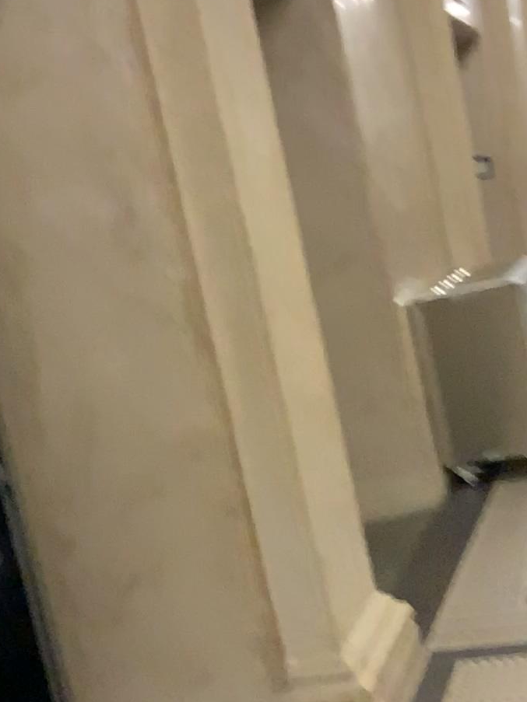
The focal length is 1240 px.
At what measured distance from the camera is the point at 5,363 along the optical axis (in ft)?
11.8

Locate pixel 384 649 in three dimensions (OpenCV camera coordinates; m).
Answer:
(0.38, 0.94, 3.88)

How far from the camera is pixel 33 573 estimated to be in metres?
3.67

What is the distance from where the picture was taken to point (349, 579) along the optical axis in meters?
3.86

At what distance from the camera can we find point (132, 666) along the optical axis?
3.70 m

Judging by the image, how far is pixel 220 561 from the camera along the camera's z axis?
365 cm

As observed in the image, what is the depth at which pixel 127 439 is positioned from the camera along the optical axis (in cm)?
361

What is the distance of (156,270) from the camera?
3.55 meters

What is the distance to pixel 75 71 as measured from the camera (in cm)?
349

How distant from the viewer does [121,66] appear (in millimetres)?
3488
